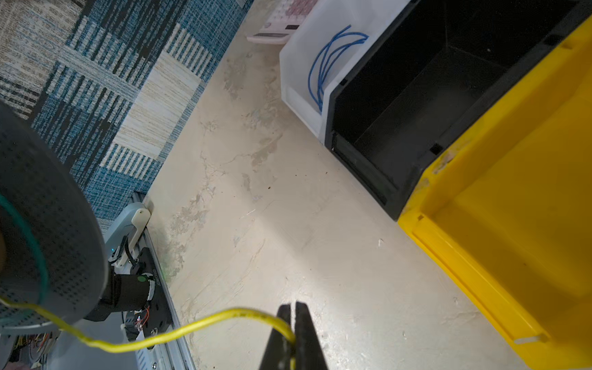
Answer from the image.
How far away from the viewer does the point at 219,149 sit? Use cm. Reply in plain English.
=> 47.6 cm from the camera.
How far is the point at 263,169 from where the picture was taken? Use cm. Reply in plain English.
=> Its depth is about 38.5 cm.
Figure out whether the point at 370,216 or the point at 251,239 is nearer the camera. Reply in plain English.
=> That's the point at 370,216.
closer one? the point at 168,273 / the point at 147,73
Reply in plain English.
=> I'd say the point at 168,273.
